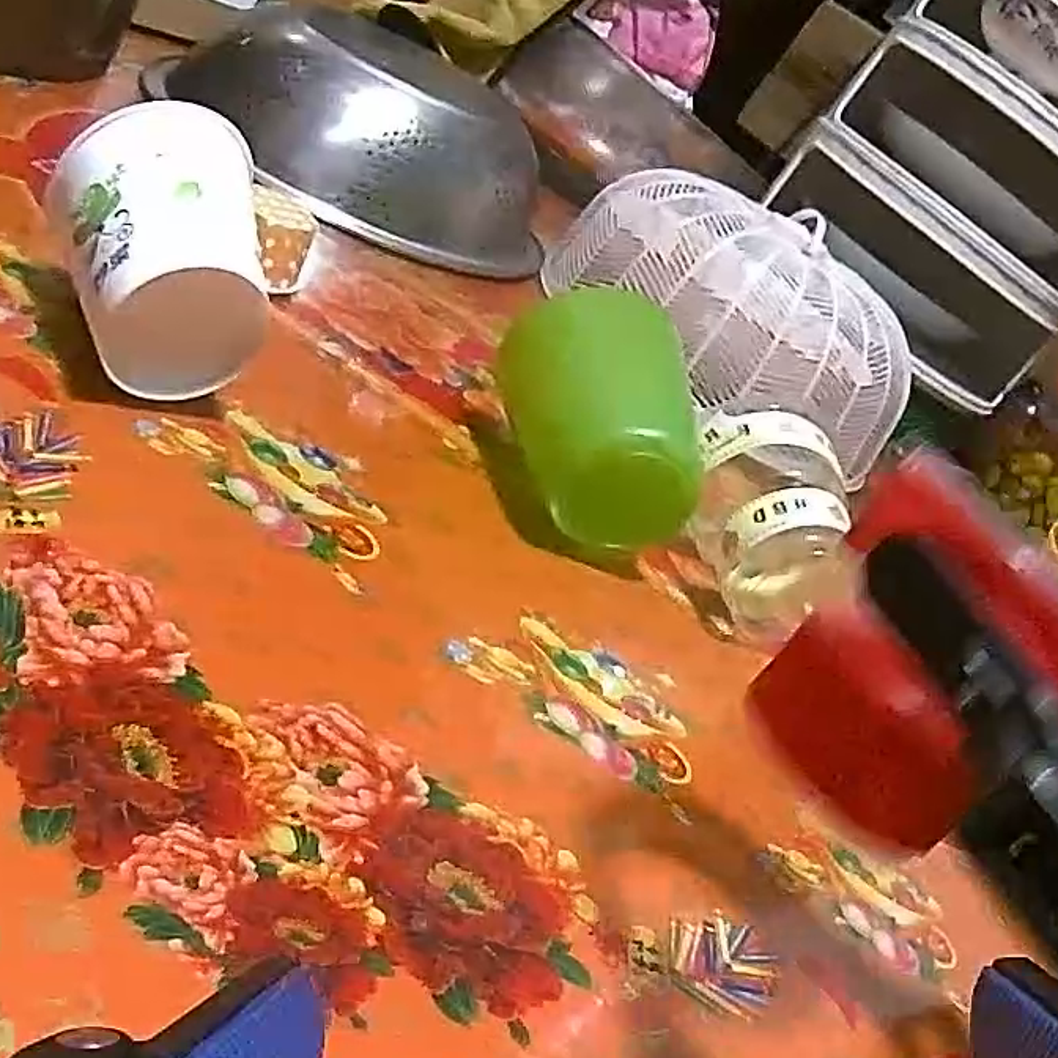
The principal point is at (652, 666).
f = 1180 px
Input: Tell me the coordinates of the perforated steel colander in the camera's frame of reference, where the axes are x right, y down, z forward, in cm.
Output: (-13.1, -27.6, 51.1)
